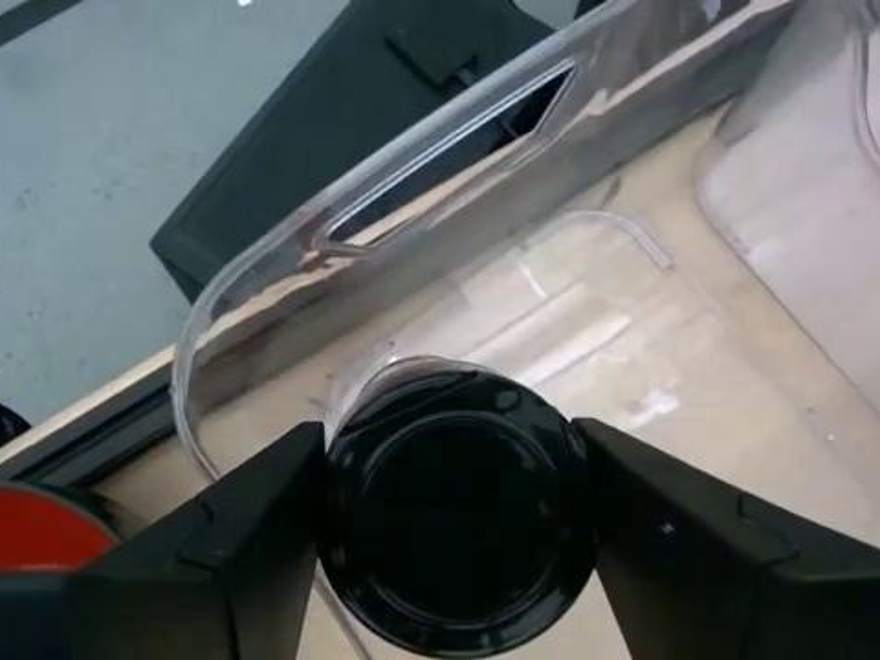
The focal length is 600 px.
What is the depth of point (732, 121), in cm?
23.0
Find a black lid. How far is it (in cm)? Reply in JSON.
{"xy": [457, 505], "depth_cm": 8.8}
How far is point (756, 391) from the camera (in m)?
0.211
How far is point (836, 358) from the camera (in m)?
0.212
